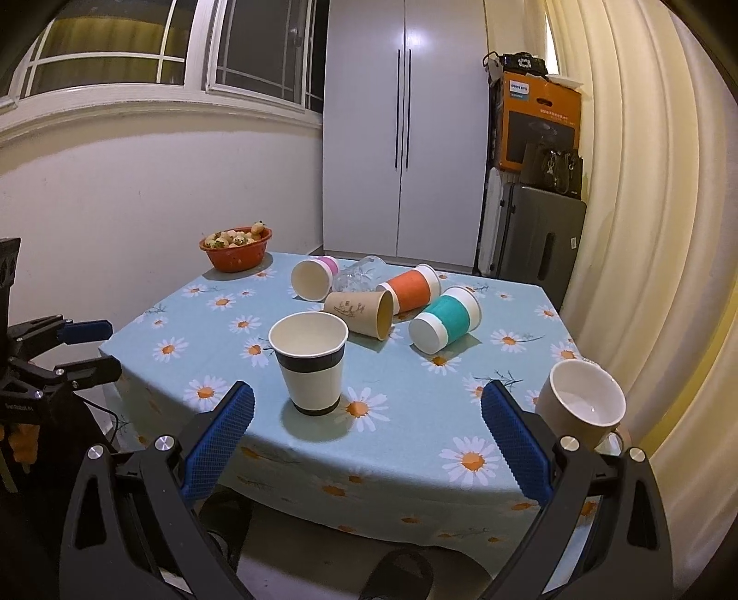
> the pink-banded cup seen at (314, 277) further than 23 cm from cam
Yes
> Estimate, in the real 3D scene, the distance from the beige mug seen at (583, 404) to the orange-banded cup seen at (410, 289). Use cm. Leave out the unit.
30.3
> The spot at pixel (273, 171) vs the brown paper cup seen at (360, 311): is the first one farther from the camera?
Yes
